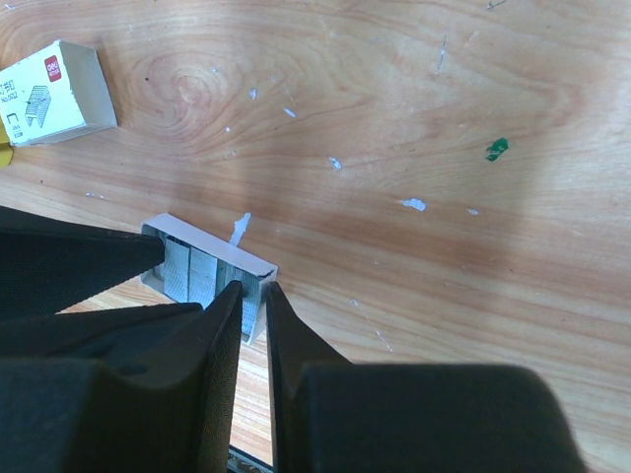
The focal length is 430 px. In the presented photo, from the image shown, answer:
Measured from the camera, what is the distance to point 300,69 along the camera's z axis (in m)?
0.125

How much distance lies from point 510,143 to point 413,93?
0.088 ft

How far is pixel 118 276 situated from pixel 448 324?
0.379 ft

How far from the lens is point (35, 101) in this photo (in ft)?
0.521

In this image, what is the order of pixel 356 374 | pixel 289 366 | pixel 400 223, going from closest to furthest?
pixel 356 374 → pixel 289 366 → pixel 400 223

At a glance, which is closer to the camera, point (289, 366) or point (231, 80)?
point (289, 366)

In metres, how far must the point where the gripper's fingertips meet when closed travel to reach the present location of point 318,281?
0.023

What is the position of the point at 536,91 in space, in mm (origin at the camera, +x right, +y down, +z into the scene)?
(51, -34, 103)

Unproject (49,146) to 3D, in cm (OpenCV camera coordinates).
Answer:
(-12.7, -4.3, 19.0)

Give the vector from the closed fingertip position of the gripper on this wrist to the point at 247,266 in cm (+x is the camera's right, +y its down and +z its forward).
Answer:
(-0.2, -0.8, 0.1)

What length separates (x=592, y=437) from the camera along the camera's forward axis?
126mm

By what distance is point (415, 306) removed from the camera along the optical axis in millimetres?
135

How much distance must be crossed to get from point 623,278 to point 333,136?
8.1 cm

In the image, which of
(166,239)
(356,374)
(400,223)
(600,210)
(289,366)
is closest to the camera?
(356,374)

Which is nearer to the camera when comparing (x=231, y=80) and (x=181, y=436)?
(x=181, y=436)

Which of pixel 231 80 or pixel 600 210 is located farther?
pixel 231 80

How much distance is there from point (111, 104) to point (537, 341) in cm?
16.9

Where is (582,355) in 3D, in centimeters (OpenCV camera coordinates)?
(7.0, 3.1, 11.9)

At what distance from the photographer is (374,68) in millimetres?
116

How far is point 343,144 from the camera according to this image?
0.127 m

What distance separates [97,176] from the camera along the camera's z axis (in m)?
0.183

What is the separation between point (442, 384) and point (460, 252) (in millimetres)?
94

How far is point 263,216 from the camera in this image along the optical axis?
0.149m

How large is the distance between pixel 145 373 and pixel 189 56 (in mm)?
111

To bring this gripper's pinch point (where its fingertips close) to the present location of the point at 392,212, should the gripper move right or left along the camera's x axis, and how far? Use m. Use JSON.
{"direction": "right", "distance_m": 0.044}

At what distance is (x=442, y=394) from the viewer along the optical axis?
34 millimetres

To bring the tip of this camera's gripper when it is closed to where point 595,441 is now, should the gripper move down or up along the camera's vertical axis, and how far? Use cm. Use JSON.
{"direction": "down", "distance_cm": 3.8}
